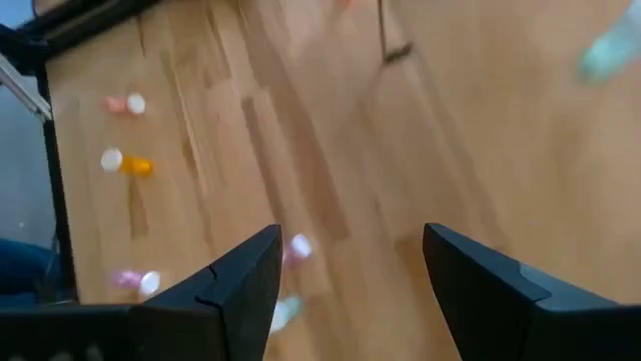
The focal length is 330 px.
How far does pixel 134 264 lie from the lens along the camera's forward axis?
0.450 meters

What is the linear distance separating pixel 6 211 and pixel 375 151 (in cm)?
211.5

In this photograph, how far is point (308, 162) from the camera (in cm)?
41.9

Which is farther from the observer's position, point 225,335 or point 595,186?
point 595,186

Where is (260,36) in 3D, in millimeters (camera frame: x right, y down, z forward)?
(-95, -207, 467)

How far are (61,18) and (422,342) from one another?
0.731m

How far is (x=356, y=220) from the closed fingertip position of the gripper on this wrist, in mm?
288

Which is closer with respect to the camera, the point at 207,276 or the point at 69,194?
the point at 207,276

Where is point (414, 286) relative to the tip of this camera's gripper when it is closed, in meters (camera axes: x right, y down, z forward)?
(0.088, 0.101, 0.259)

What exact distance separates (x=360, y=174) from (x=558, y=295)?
0.342 metres

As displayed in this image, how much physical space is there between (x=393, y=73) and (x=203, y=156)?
27.9 cm

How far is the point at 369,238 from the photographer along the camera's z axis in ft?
1.271

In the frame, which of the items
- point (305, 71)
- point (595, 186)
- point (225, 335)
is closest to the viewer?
point (225, 335)

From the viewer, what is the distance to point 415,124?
0.398m

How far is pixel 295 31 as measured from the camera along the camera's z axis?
17.95 inches

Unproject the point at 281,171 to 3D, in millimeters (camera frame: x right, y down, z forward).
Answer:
(-59, -11, 425)

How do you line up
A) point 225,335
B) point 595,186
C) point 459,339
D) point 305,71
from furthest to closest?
point 305,71 → point 595,186 → point 459,339 → point 225,335

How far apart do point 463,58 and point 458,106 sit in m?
0.063

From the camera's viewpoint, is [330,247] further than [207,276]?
Yes

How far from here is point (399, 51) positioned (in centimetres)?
41.8

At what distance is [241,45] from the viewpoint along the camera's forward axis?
1.546 ft

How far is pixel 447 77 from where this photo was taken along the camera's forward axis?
0.399 metres

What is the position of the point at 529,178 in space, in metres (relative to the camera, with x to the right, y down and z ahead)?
(0.226, -0.002, 0.361)

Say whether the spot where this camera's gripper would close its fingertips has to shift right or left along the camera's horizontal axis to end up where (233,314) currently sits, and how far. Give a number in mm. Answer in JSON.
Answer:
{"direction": "left", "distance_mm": 29}

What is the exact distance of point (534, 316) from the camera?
5.9cm

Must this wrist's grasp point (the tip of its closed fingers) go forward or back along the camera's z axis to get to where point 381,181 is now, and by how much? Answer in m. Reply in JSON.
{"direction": "forward", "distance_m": 0.286}

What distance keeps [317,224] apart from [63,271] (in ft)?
1.270
